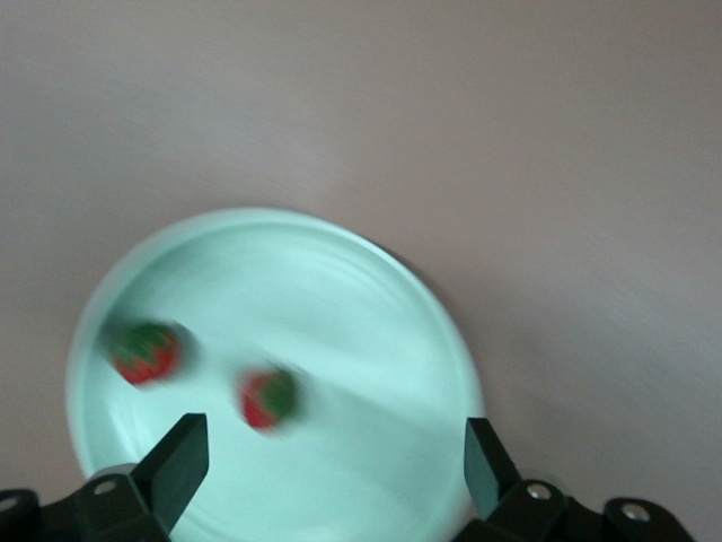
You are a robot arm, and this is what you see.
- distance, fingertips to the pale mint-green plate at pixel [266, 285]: 8.9 centimetres
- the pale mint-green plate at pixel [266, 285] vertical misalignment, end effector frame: 5.2 centimetres up
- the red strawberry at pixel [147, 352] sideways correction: 9.5 centimetres left
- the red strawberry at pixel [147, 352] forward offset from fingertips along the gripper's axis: 4.9 centimetres
